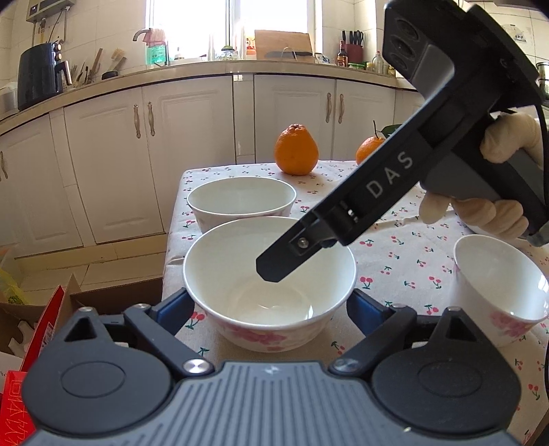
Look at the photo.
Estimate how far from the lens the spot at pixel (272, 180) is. 0.290 meters
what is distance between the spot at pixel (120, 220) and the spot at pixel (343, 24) 1.807 meters
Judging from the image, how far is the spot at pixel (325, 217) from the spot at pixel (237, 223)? 0.106 meters
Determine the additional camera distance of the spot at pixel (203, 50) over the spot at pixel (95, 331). 1.101 meters
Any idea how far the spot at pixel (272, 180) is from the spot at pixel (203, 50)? 1.372 meters
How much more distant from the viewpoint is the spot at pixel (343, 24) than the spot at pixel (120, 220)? 0.216 meters
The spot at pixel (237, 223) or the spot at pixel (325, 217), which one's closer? The spot at pixel (325, 217)
